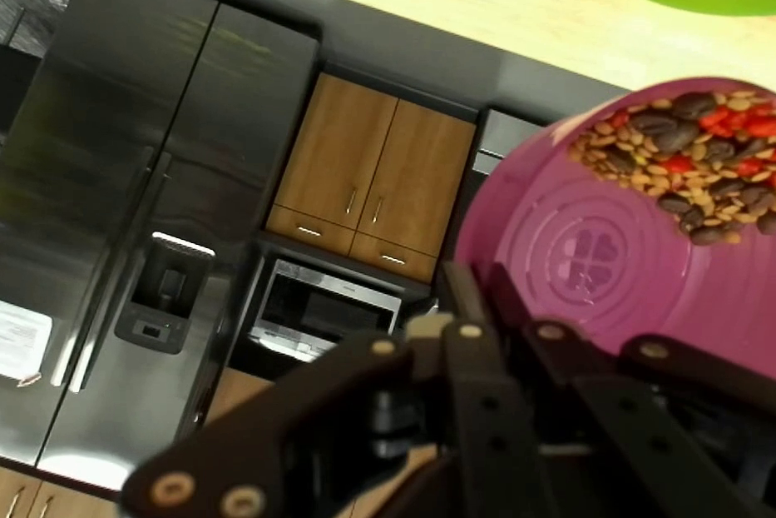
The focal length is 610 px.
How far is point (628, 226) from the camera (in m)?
0.196
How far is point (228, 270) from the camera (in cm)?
218.9
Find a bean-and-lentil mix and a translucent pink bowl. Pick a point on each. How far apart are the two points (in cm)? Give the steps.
Bean-and-lentil mix: at (708, 150), depth ≈ 17.6 cm
Translucent pink bowl: at (752, 300), depth ≈ 19.2 cm
Gap in the image plane ≈ 5.0 cm
Depth gap = 19.2 - 17.6 = 1.6 cm
Total distance = √(gap in the image plane² + depth gap²) = √(5.0² + 1.6²) = 5.2 cm
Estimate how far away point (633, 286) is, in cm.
20.2
